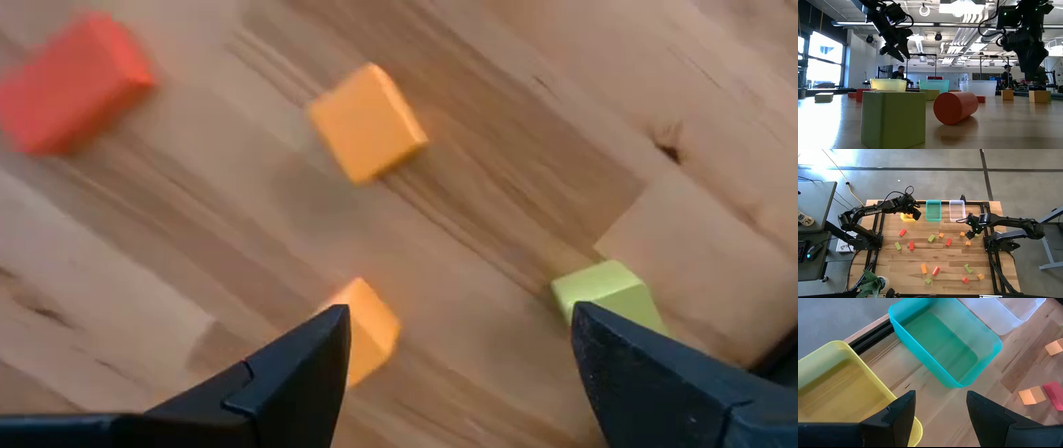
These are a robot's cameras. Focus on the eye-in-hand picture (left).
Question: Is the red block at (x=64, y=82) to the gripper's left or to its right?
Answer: left

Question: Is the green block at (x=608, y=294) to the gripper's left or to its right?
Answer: right

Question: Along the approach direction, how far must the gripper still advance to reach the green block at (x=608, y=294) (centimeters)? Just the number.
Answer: 4.5

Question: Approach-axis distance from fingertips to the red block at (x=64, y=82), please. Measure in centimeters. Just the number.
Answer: 8.6

